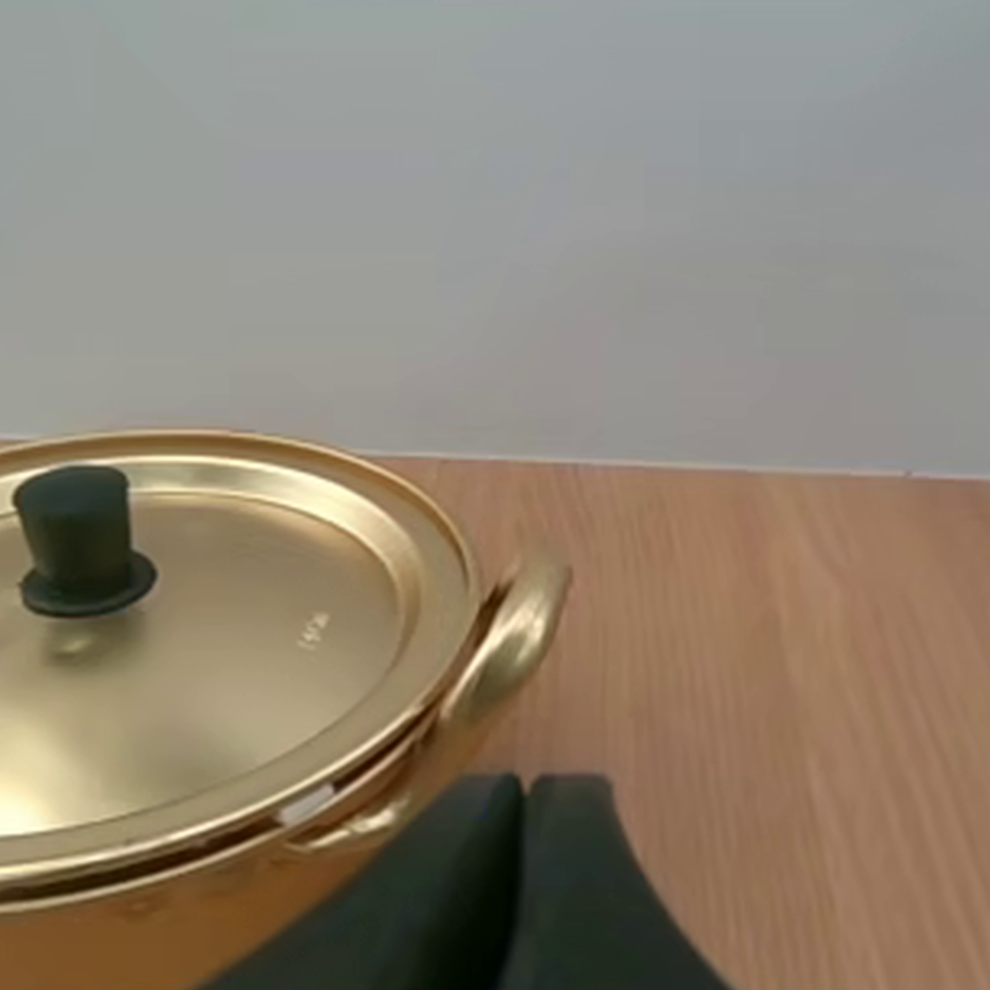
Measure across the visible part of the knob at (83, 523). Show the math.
True span ≈ 3.2 cm
Opposite edges: (79, 465), (91, 617)
Apparent span = √((91 − 79)² + (617 − 465)²) = 152 px
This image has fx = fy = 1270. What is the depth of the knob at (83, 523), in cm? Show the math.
Distance from the camera = focal length × true span ÷ apparent span = 1270 × 3.2 ÷ 152 = 26.7 cm
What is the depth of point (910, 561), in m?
0.456
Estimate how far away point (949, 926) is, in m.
0.305
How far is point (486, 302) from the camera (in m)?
0.470
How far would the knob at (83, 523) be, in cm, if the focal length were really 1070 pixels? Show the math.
Distance from the camera = focal length × true span ÷ apparent span = 1070 × 3.2 ÷ 152 = 22.5 cm
